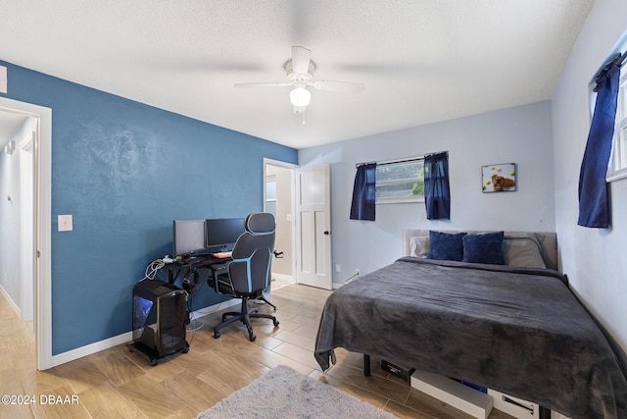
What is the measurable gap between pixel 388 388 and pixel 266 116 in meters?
2.91

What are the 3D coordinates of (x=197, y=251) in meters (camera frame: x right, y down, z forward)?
(-1.33, 0.48, 3.07)

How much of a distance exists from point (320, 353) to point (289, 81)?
2.18m

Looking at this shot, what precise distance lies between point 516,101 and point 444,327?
268 centimetres

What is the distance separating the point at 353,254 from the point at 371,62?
2.79 metres

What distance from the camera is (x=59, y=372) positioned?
83.0 inches

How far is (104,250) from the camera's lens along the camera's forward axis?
2.49 metres

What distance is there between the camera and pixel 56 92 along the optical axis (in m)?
2.24

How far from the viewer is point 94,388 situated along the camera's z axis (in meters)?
1.92

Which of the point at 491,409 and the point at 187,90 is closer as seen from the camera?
the point at 491,409

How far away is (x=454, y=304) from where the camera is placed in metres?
1.71

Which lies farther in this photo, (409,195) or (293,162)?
(293,162)

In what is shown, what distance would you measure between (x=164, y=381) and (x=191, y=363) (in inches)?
10.2

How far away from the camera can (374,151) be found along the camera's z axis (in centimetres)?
402

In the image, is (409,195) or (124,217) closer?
(124,217)

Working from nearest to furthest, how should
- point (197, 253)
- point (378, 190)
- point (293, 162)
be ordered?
point (197, 253) → point (378, 190) → point (293, 162)

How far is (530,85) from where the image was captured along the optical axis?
252 centimetres

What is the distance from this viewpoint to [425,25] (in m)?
1.68

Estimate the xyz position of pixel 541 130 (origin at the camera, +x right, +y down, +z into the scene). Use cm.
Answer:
(246, -85, 290)

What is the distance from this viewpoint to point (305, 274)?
4598 mm

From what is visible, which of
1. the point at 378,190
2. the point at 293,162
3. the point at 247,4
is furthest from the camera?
the point at 293,162

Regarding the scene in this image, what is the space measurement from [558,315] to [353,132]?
10.2ft

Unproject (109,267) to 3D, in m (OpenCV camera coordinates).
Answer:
(-1.91, 0.54, 2.52)
